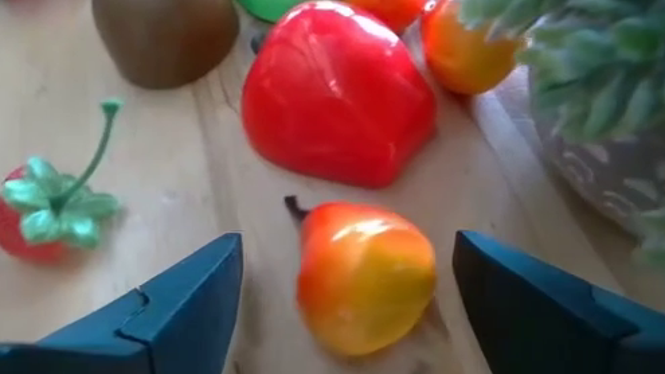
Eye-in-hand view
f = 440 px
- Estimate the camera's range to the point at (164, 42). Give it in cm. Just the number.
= 13.6
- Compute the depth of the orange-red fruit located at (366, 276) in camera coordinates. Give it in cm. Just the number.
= 8.6
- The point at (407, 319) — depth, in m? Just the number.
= 0.092
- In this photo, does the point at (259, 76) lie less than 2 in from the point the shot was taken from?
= No.
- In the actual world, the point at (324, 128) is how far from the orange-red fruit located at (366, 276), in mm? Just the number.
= 48
